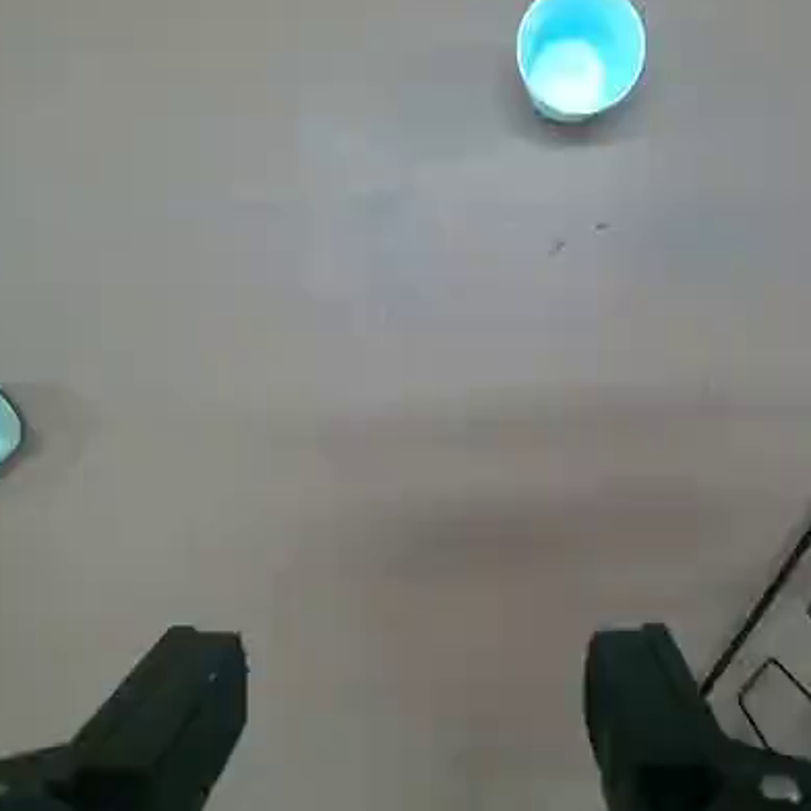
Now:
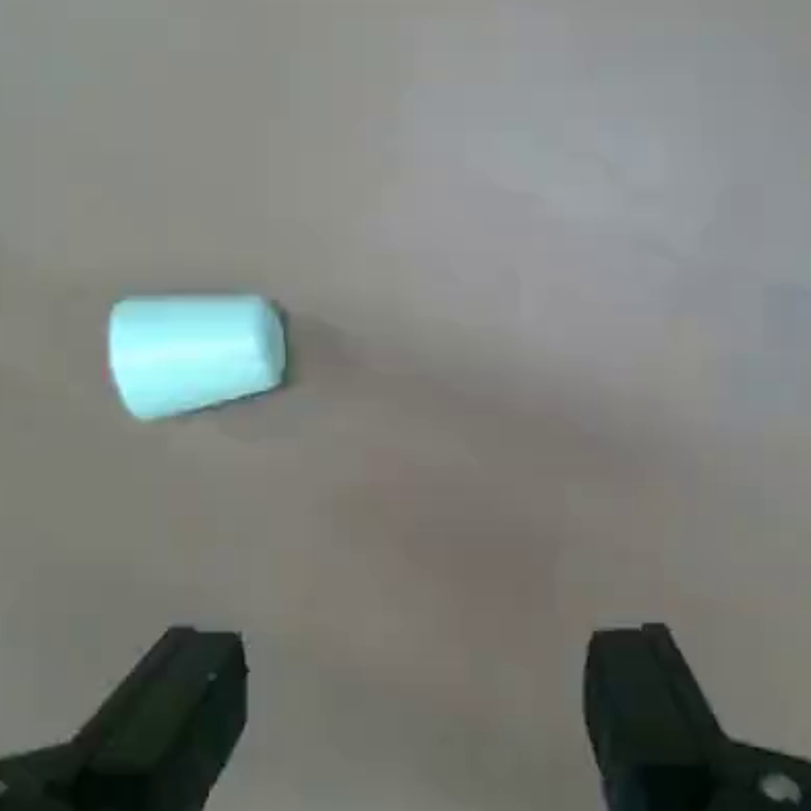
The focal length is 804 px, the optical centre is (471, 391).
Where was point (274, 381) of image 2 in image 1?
[14, 445]
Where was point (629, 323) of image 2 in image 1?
[269, 276]
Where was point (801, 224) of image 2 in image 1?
[359, 142]
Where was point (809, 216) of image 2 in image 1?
[362, 133]
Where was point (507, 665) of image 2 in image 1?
[311, 589]
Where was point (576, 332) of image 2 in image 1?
[232, 301]
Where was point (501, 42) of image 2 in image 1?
[68, 105]
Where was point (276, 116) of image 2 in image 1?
out of view
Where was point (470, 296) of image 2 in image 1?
[139, 310]
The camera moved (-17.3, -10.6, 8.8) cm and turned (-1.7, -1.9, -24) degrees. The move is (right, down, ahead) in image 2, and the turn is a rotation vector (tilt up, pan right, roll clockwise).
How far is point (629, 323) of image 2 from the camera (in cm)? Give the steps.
In image 1: (269, 276)
Lens distortion: small
Without the rotation = (269, 276) rotated by (1.7, 1.9, 24) degrees = (364, 186)
Shift in x = 364 - 629 = -265 px
Pixels from centre = 364 - 471 = -107 px
Depth = (focal length * move right - pixels from centre * move ahead) / shift = (804 * (-17.3) - (-107) * 8.8) / (-265) = (-13909.2 - (-941.6)) / (-265) = -12967.6 / (-265) = 48.9 cm
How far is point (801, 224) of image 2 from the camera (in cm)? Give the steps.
In image 1: (359, 142)
Lens distortion: small
Without the rotation = (359, 142) rotated by (1.7, 1.9, 24) degrees = (501, 98)
Shift in x = 501 - 801 = -300 px
Pixels from centre = 501 - 471 = 30 px
Depth = (focal length * move right - pixels from centre * move ahead) / shift = (804 * (-17.3) - 30 * 8.8) / (-300) = (-13909.2 - 264) / (-300) = -14173.2 / (-300) = 47.2 cm
